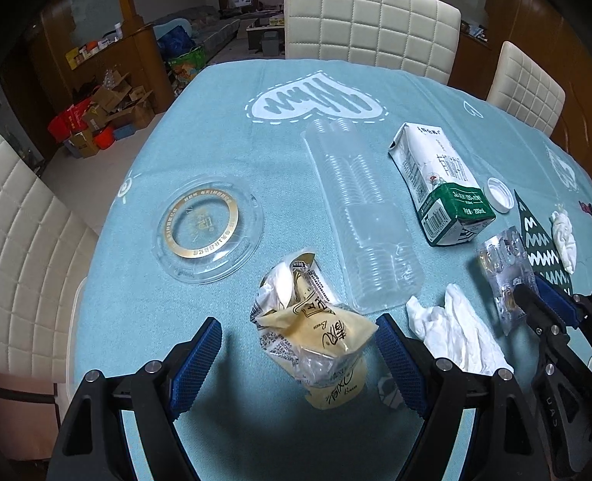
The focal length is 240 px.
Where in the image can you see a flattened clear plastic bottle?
[364, 221]

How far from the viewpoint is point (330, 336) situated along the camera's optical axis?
10.4 cm

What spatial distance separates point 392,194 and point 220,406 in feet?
0.635

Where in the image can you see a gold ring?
(206,228)

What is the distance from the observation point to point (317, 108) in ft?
0.773

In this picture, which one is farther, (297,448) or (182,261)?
(182,261)

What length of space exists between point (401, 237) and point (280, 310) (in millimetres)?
84

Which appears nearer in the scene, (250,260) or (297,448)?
(297,448)

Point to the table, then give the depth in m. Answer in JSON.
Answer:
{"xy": [222, 128], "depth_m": 0.219}

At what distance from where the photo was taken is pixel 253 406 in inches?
4.24

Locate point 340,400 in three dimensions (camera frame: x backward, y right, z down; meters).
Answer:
(-0.104, 0.024, 0.085)

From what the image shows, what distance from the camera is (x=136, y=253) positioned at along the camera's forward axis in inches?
6.04

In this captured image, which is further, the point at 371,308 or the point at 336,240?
the point at 336,240

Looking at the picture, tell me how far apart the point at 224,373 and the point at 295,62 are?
43.2 cm

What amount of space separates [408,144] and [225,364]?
0.206 metres

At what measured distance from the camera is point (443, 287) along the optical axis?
0.140 metres

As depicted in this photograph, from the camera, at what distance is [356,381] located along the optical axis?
0.361 feet

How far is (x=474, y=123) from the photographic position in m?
0.255

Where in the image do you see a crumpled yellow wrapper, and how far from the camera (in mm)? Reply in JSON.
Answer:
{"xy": [314, 332], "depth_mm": 108}

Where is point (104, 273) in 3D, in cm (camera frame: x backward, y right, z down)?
(-14.5, -15.7, 2.4)

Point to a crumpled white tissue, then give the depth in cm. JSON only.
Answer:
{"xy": [456, 328], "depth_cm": 10.3}

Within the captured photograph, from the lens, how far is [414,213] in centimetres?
16.9
